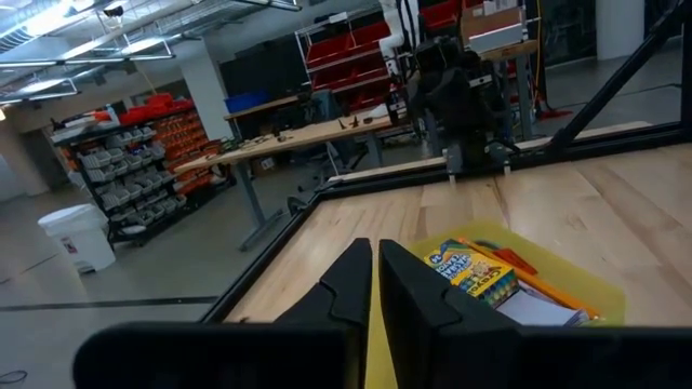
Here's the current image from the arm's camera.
For alignment with the yellow-green crayon box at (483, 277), what lateral step should the arm take, in inches?
=> right by 5.2
How far does the hand need to go straight ahead to be even with the yellow-green crayon box, in inches? Leave out the unit.
=> 8.7
